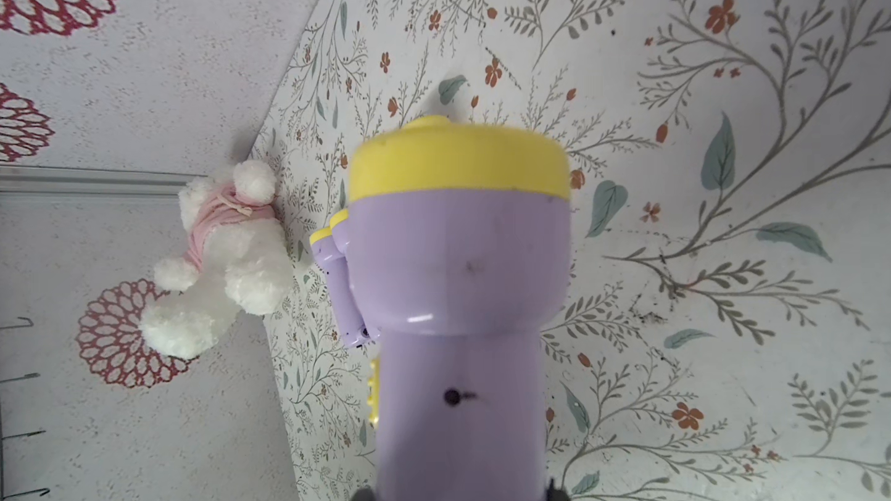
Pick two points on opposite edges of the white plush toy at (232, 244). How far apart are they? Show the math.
Real size ≈ 25.4 cm
Opposite edges: (197, 355), (260, 161)
Apparent size = √((260 - 197)² + (355 - 161)²) = 204 px
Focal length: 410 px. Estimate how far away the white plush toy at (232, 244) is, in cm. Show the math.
Distance from the camera = focal length · real size / apparent size = 410 · 25.4 / 204 = 51.0 cm
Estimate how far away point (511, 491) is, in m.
0.076
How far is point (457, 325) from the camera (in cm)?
7.3
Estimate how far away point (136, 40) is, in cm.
49.1
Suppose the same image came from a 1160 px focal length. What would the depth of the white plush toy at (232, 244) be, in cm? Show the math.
Distance from the camera = focal length · real size / apparent size = 1160 · 25.4 / 204 = 144.4 cm
